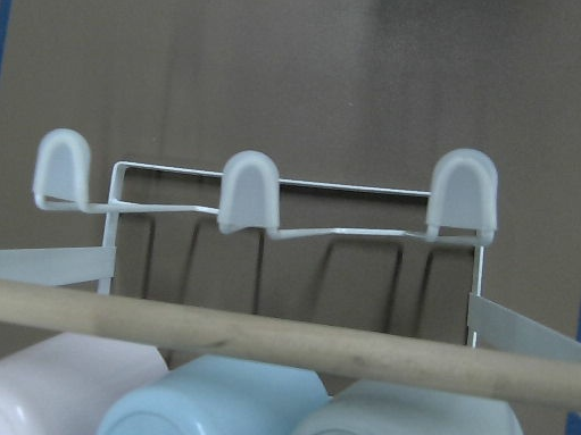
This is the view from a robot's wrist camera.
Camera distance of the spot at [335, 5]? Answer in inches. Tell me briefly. Approximately 13.1 inches.
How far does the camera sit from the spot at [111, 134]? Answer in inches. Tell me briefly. Estimated at 13.6 inches.
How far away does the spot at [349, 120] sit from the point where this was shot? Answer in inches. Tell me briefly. 12.9 inches, roughly.
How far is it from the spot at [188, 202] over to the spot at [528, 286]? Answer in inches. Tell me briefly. About 8.3 inches apart.
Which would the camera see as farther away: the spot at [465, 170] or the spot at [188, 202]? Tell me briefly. The spot at [188, 202] is the more distant one.
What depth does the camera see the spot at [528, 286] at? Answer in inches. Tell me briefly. That's 12.2 inches.
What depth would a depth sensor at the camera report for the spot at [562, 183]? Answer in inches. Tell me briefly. Roughly 12.3 inches.
